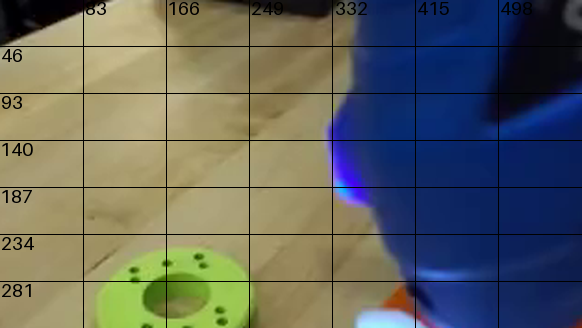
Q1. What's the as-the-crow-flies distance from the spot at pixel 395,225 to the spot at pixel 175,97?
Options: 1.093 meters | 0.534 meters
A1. 0.534 meters

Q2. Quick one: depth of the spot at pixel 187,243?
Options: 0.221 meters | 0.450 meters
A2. 0.450 meters

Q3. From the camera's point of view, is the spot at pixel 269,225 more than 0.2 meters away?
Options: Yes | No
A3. Yes

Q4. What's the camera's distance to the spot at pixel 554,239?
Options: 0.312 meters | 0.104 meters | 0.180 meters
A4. 0.104 meters

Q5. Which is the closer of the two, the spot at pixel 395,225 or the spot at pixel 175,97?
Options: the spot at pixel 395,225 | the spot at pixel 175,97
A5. the spot at pixel 395,225

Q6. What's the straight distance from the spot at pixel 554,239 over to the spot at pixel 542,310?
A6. 0.018 meters

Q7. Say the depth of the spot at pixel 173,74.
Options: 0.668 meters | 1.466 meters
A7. 0.668 meters

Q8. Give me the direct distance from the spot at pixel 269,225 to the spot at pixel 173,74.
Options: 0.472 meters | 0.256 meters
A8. 0.256 meters

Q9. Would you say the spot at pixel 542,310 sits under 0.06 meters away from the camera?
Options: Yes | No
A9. No

